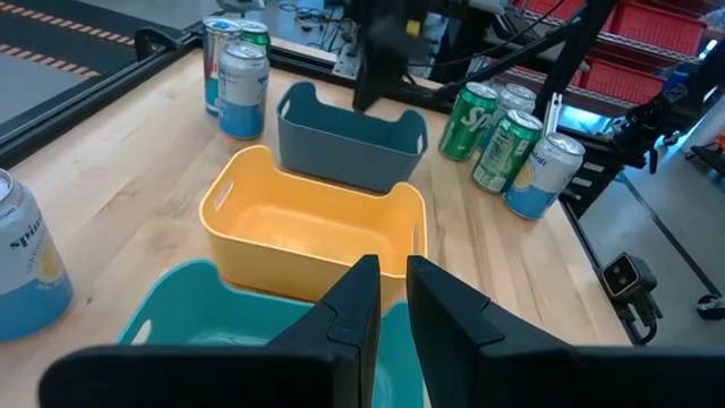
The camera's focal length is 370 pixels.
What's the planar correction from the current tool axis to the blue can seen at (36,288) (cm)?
left 24.5 centimetres, down 8.7 centimetres
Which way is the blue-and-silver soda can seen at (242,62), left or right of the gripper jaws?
left
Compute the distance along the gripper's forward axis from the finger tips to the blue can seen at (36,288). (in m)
0.126 metres
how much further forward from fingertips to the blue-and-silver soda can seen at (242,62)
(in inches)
16.0 inches
